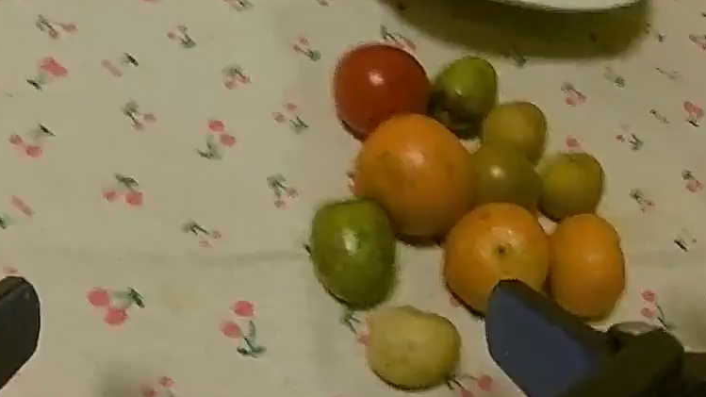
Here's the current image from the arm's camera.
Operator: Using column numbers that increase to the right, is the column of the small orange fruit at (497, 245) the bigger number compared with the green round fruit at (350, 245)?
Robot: yes
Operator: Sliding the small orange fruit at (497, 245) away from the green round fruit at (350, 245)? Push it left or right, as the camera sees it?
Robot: right
